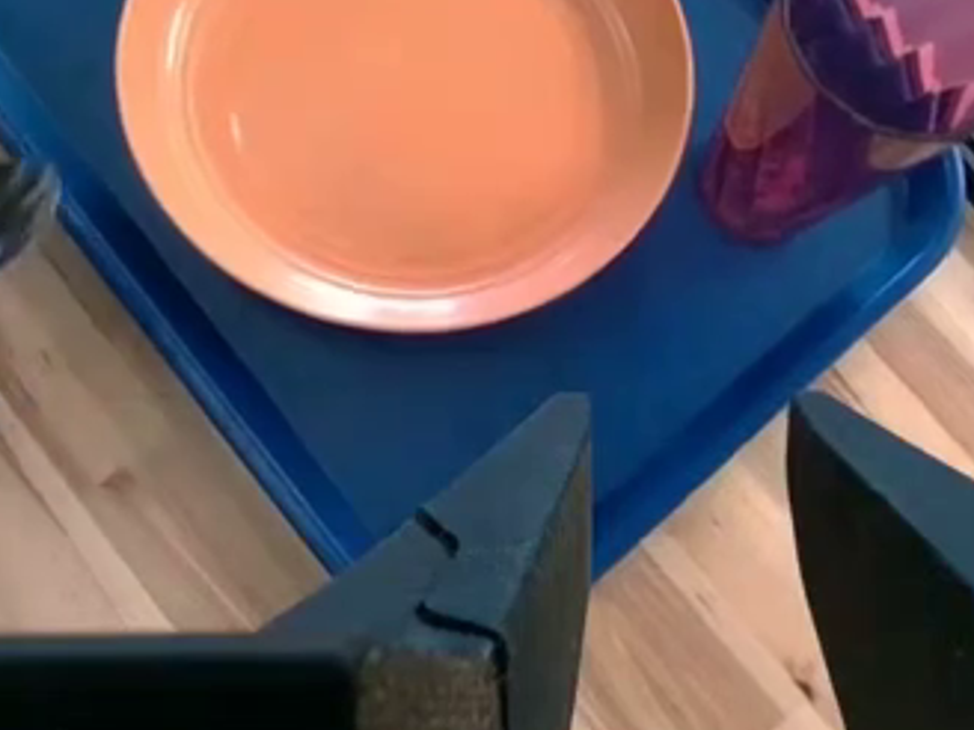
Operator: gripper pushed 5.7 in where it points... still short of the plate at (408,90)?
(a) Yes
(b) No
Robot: a
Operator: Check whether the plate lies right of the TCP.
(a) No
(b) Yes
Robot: a
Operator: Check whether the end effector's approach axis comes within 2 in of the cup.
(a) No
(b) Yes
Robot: a
